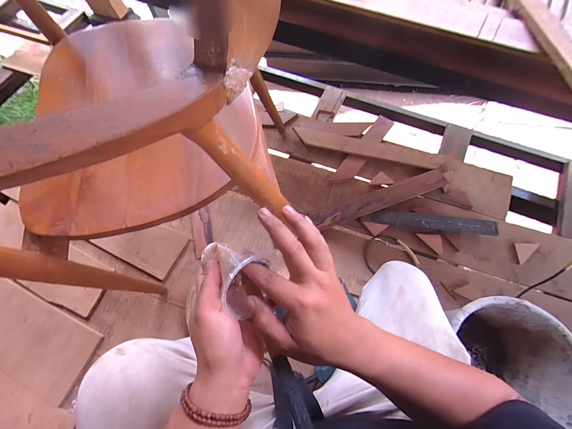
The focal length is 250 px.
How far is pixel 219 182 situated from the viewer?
0.401m

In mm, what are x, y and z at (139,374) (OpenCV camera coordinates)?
(-165, 180, 280)

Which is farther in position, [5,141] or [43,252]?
[43,252]

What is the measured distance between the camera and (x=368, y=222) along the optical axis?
0.808 meters

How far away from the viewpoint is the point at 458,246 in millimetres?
786

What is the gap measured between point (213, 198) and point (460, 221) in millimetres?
757

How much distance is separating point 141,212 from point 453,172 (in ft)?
3.210

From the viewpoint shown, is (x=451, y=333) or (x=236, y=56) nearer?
(x=236, y=56)

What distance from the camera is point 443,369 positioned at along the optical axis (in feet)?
0.925

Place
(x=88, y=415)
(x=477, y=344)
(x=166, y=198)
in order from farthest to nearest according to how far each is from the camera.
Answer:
(x=477, y=344) → (x=166, y=198) → (x=88, y=415)

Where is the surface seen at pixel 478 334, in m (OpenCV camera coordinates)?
(0.479, 0.298, 0.621)

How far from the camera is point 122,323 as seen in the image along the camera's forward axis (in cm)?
75.2

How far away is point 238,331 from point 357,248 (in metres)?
0.613

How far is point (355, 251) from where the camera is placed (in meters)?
0.794

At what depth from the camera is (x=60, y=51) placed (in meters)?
0.501

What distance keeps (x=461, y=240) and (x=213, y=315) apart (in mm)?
828

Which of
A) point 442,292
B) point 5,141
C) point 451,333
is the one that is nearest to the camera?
point 5,141

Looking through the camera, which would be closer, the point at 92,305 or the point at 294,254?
the point at 294,254

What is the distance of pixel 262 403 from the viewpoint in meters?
0.373

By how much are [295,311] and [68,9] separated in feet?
6.042

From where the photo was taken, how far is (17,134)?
17.9 centimetres

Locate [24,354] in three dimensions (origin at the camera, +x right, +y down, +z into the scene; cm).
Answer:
(-76.1, 40.8, 72.4)

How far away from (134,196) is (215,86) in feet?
0.877
